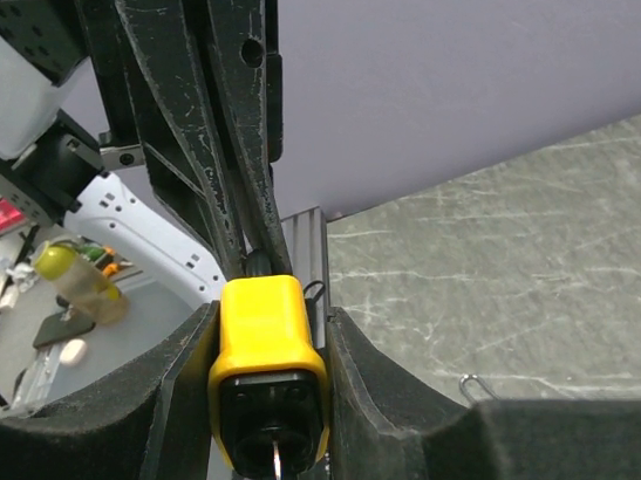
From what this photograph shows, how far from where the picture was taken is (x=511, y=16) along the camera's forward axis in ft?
2.120

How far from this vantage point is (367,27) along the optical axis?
0.650 meters

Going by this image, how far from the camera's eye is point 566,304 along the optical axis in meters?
0.554

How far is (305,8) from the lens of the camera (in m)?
0.630

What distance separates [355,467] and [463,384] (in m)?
0.498

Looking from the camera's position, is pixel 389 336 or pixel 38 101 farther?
pixel 389 336

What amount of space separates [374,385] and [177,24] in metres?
0.133

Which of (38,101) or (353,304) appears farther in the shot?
(353,304)

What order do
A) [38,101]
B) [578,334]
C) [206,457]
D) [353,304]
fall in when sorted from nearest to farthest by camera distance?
[206,457]
[38,101]
[578,334]
[353,304]

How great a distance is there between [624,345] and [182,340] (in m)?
0.515

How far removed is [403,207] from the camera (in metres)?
0.770

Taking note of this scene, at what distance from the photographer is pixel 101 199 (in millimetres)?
487

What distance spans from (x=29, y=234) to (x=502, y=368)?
3.302 metres

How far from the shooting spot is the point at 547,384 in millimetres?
504

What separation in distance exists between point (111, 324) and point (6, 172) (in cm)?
48.6

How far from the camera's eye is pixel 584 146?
70.5 centimetres

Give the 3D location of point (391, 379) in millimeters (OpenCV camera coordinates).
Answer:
(12, 24, 89)

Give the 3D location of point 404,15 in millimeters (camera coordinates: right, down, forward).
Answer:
(103, -277, 641)

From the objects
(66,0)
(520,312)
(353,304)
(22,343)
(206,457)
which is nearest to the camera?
(206,457)

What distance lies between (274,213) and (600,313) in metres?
0.480

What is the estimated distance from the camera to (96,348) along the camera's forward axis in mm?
841

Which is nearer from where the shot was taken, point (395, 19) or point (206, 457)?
point (206, 457)

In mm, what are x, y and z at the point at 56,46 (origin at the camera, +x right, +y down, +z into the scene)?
(-150, -110, 282)
